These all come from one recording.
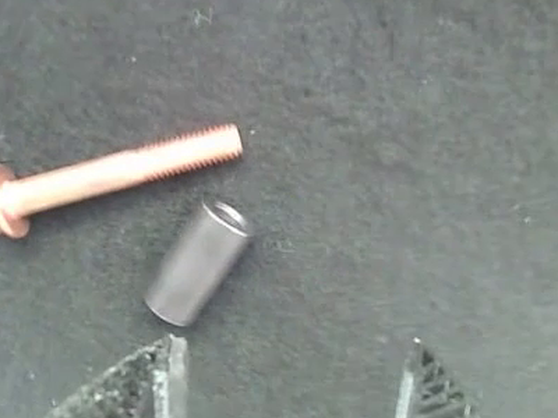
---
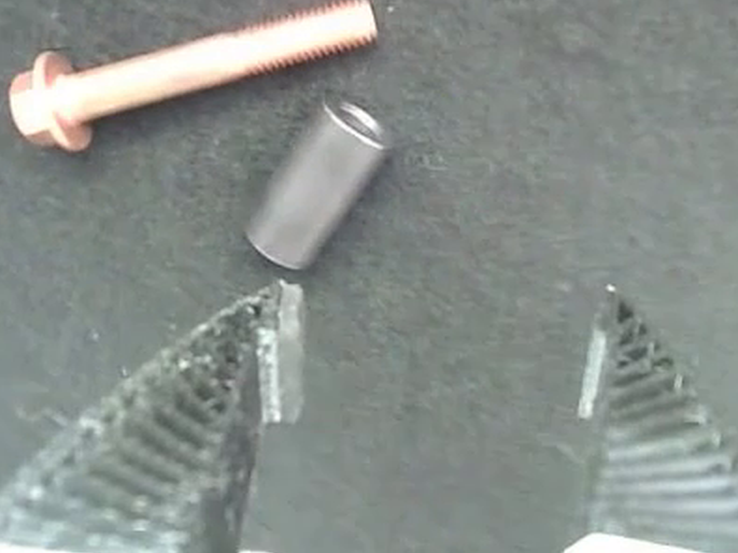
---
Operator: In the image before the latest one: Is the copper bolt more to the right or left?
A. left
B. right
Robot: A
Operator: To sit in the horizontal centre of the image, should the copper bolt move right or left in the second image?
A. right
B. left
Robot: A
